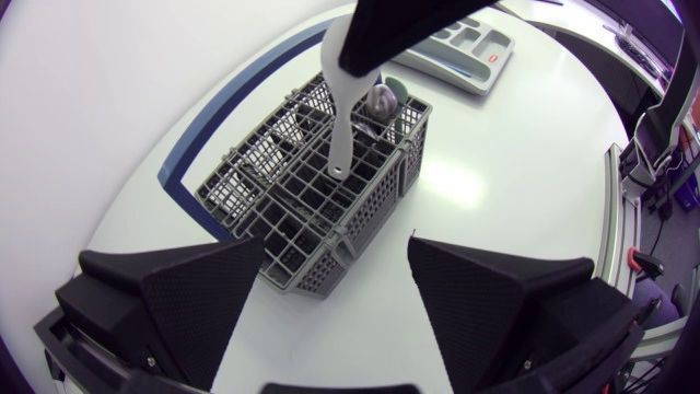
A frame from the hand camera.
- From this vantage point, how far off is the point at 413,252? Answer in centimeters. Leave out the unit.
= 9.8
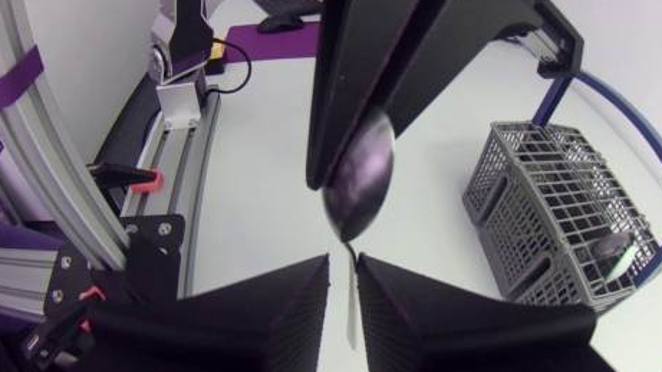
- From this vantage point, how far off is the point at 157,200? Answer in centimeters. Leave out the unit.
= 32.6
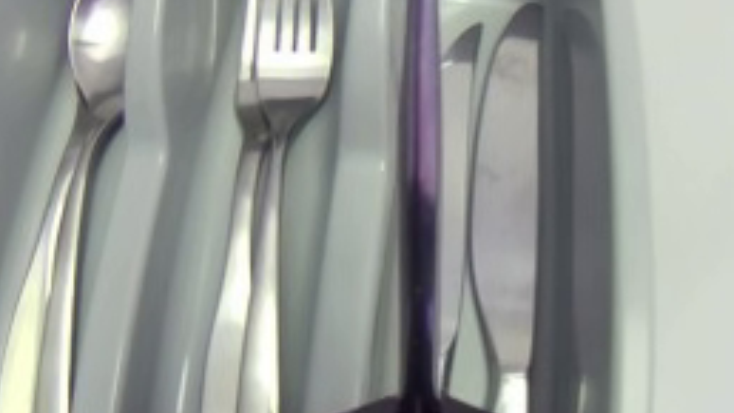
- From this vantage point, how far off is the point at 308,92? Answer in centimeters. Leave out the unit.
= 20.7
